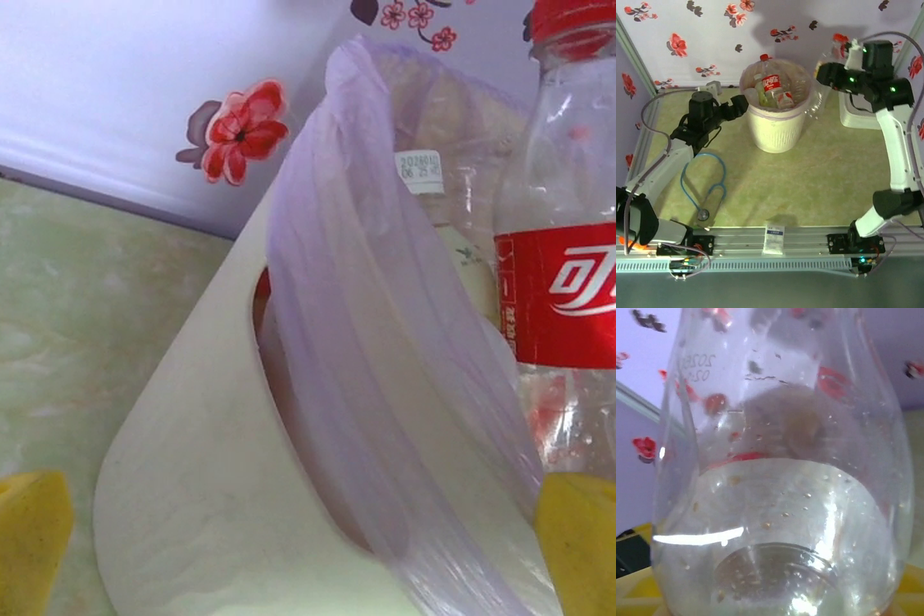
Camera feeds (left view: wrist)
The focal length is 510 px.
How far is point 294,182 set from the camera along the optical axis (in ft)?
0.47

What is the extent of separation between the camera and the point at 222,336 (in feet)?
0.58

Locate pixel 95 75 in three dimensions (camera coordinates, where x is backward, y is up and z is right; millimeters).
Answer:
(-384, 181, -165)

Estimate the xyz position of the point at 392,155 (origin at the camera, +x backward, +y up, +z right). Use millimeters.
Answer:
(-123, 37, 20)

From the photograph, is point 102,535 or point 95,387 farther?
point 95,387

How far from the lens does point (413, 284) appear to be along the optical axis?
11.0cm

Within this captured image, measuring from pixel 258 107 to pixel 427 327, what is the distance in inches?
15.06

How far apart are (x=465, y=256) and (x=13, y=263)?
13.79 inches

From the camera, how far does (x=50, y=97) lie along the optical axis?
1.285ft

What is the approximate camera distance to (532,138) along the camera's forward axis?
181 mm

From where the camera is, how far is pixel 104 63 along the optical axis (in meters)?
0.38

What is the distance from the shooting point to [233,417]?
0.16m

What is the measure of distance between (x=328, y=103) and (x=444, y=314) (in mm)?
71

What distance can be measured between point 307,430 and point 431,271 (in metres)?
0.06

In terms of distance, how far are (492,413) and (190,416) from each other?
0.401 feet

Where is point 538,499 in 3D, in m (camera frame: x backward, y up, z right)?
(-0.094, -0.036, 0.043)

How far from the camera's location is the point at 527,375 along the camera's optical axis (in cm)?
17.2

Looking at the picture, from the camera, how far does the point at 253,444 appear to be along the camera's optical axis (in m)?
0.15

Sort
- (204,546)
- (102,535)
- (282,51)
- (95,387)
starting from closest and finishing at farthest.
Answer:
1. (204,546)
2. (102,535)
3. (95,387)
4. (282,51)

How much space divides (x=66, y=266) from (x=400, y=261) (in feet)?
1.22

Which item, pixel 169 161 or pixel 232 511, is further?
pixel 169 161

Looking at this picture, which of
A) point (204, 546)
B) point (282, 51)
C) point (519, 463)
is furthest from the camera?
point (282, 51)

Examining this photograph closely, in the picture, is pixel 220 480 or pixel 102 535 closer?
pixel 220 480
